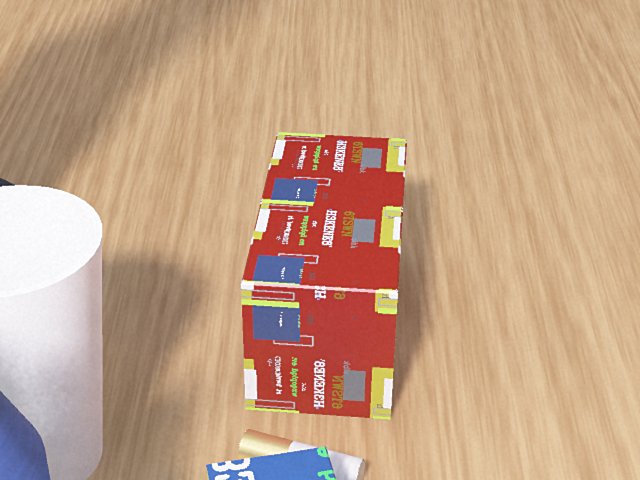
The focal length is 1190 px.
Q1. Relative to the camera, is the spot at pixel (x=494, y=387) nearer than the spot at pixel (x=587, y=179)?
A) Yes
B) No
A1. A) Yes

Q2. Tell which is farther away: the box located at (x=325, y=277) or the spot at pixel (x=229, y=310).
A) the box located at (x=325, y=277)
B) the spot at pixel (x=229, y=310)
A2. B) the spot at pixel (x=229, y=310)

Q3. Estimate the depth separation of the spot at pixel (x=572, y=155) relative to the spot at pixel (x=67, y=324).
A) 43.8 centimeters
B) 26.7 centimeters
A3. B) 26.7 centimeters

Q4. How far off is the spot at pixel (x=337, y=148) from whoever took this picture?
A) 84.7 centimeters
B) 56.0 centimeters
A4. B) 56.0 centimeters

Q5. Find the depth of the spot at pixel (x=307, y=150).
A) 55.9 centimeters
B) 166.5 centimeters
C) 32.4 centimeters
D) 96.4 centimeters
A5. A) 55.9 centimeters

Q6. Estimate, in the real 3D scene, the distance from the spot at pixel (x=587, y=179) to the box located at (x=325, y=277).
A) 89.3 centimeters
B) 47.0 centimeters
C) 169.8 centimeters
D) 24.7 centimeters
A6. D) 24.7 centimeters

